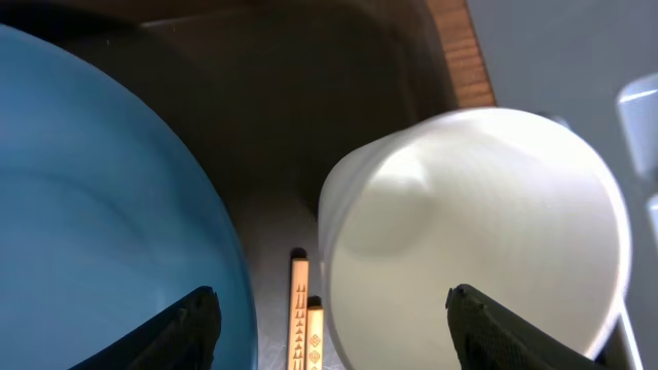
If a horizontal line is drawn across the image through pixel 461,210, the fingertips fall below it.
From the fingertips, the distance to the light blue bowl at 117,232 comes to 9.9 cm.
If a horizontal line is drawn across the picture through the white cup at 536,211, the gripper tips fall below it.
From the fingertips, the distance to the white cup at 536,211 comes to 7.1 cm.
